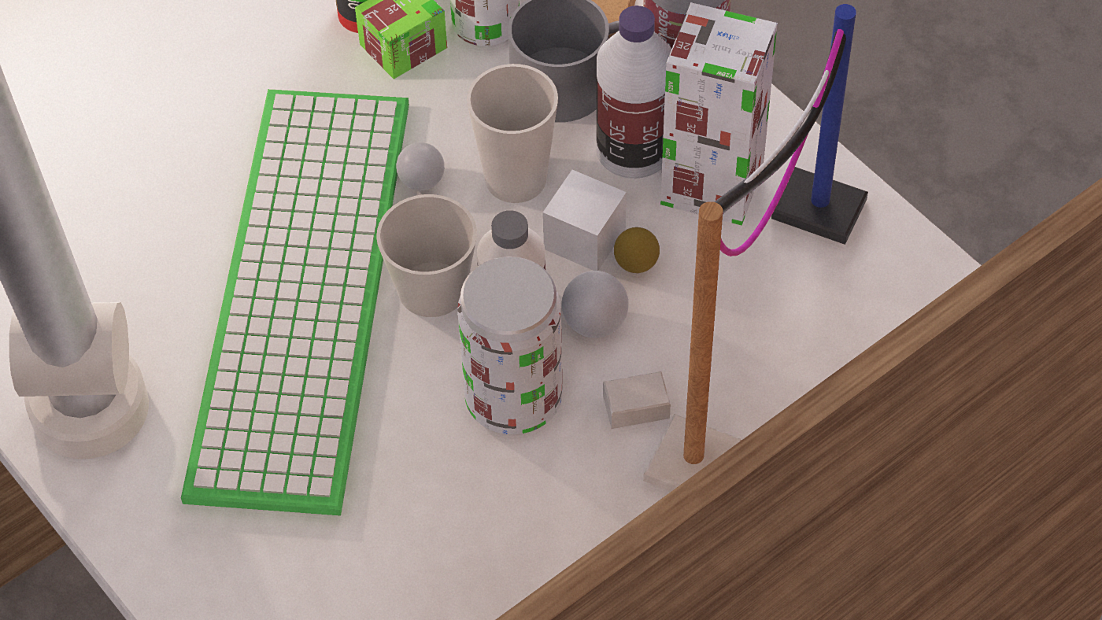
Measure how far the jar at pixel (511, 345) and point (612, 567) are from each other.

0.50 m or so.

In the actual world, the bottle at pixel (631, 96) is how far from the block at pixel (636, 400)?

I get 0.27 m.

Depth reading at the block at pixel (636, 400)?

The block at pixel (636, 400) sits about 1.89 m away.

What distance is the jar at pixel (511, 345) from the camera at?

It's about 1.79 m away.

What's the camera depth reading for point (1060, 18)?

Depth: 3.41 m.

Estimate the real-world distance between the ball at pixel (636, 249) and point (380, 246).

Looks like 0.22 m.

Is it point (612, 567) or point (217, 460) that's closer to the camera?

Point (612, 567), I think.

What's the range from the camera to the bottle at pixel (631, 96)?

Around 1.96 m.

